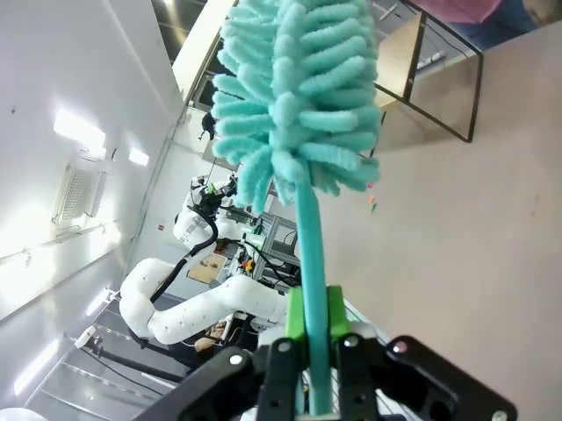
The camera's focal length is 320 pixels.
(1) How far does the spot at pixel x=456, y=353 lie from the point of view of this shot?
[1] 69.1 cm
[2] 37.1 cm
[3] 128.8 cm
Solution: 2
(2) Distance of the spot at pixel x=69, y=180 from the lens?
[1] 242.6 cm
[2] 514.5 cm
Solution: 1
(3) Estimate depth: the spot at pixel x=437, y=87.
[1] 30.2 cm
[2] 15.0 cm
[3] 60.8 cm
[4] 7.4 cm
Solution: 3
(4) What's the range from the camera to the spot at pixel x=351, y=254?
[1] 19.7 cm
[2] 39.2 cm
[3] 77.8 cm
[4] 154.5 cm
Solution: 3
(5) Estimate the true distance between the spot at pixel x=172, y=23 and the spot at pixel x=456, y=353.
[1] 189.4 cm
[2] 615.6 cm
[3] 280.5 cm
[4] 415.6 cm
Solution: 2
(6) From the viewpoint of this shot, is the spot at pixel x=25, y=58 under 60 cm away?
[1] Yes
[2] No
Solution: 2
